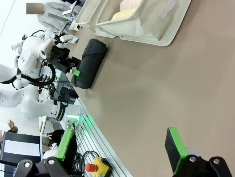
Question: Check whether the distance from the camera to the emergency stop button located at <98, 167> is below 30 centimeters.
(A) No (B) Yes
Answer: (A)

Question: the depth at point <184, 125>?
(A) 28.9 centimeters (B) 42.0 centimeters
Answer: (A)

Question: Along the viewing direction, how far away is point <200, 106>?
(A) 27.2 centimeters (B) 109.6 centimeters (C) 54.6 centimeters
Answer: (A)

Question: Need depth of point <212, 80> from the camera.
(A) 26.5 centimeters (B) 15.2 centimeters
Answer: (A)

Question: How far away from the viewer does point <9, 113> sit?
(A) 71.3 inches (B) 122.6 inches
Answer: (B)

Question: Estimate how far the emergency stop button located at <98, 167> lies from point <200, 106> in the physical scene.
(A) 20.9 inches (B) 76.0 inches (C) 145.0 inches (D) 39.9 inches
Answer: (A)

